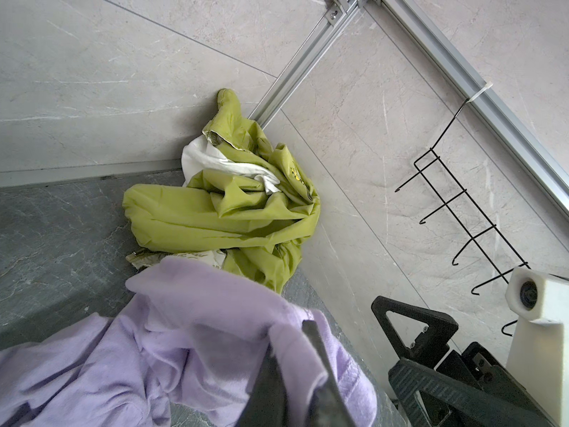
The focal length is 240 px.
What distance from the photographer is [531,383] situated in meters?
0.161

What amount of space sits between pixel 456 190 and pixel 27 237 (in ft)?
2.119

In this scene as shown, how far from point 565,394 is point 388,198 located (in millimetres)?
396

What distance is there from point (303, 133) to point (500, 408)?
528 mm

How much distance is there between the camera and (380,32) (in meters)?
0.441

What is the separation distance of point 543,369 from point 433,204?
359 millimetres

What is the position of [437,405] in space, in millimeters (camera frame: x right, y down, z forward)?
(95, 110, 147)

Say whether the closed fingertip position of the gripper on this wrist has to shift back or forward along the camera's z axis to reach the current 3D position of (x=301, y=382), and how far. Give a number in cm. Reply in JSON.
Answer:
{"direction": "back", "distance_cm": 3.2}

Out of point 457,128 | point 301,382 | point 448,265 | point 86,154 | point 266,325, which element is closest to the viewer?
point 301,382

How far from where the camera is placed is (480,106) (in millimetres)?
372

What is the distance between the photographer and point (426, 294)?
0.516 metres

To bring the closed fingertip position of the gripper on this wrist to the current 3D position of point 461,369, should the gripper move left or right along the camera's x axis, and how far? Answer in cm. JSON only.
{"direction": "right", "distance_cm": 14.8}

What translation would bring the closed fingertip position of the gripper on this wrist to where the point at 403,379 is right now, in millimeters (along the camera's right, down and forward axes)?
(68, 46, 48)

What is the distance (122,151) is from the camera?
41.3 centimetres

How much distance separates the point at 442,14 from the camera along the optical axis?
1.286 ft

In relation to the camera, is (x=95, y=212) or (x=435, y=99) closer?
(x=95, y=212)

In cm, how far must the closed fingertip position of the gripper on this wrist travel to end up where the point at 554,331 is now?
18.3

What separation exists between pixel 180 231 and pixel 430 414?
0.998 ft

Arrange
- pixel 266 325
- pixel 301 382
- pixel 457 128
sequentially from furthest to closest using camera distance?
1. pixel 457 128
2. pixel 266 325
3. pixel 301 382

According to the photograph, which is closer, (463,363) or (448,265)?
(463,363)

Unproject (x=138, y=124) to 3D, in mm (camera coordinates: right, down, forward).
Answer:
(-232, -133, 387)

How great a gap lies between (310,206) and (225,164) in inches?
6.27

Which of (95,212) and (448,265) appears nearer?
(95,212)

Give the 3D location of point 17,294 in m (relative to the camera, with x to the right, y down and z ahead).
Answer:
(-0.268, 0.076, 0.259)

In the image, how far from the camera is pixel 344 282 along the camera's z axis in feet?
1.995

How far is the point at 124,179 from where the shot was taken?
0.398 meters

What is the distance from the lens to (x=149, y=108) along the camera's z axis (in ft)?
1.230
